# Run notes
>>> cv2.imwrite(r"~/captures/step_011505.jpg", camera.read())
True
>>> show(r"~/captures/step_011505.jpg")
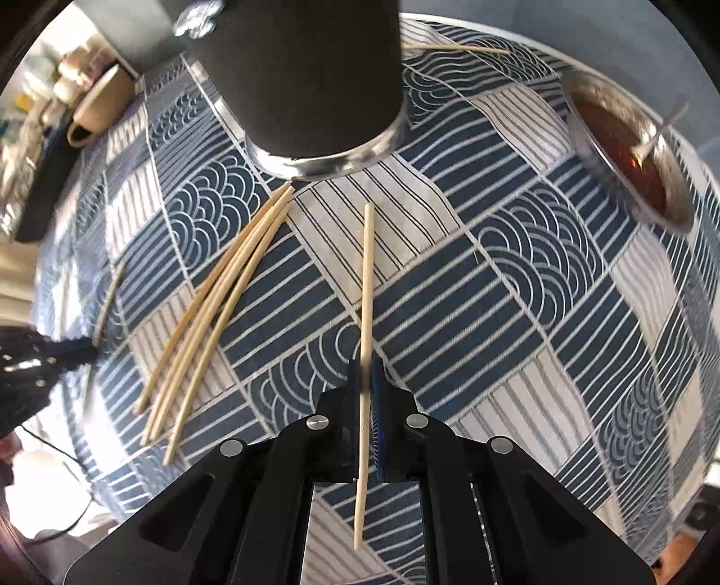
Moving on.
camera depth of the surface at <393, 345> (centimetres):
13
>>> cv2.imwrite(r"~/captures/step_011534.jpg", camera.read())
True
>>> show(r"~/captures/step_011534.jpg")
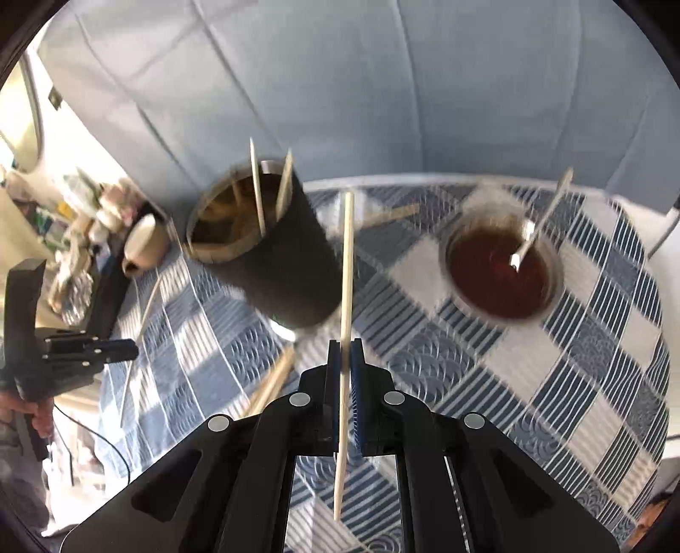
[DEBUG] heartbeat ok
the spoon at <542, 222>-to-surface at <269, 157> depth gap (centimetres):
13
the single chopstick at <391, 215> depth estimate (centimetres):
34
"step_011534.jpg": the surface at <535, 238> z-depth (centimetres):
24
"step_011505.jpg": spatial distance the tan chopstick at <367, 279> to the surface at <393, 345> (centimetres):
3
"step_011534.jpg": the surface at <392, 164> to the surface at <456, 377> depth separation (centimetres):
11
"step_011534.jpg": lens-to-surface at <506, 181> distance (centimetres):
31
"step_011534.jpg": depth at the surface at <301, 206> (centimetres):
18
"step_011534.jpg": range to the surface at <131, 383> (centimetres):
33
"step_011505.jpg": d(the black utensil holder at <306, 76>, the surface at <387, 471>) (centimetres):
15
